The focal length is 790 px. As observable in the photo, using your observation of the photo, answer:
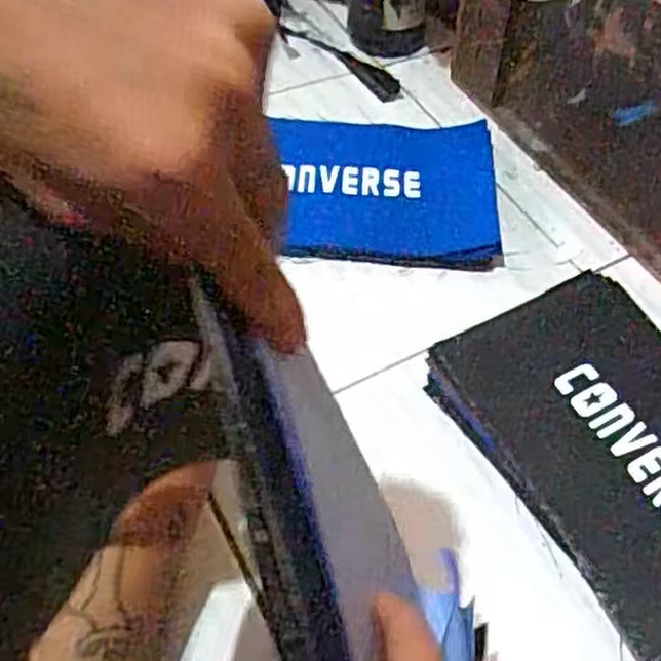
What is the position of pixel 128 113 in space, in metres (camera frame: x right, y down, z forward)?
(-0.049, -0.055, 0.204)

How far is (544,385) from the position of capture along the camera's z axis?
0.65 metres

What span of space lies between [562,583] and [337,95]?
635 millimetres

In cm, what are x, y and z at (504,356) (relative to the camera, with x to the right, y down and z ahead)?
(15.3, 2.2, 66.8)

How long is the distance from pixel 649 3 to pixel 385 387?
0.43m

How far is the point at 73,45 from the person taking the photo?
0.20 metres

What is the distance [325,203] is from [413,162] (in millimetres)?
106

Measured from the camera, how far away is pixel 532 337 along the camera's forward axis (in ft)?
2.21

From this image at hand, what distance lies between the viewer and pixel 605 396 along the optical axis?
0.63 m

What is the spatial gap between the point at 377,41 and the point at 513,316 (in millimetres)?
493

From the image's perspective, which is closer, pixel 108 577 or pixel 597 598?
pixel 108 577

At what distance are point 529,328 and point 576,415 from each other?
9.0cm

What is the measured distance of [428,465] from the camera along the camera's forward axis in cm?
63.2

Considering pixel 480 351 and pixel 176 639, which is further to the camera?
pixel 480 351

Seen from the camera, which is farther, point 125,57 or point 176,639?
point 176,639

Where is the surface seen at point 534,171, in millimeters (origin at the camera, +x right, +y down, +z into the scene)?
(236, -183, 866)

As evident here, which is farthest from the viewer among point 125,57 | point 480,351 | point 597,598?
point 480,351

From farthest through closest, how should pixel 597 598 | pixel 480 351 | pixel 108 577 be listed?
pixel 480 351
pixel 597 598
pixel 108 577

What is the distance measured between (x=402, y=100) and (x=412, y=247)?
24.1 cm

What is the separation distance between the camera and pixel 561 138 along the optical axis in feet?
2.73

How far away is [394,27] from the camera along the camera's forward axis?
97.3 centimetres

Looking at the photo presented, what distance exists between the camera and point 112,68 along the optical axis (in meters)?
0.20

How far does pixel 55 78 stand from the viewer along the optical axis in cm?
20.3
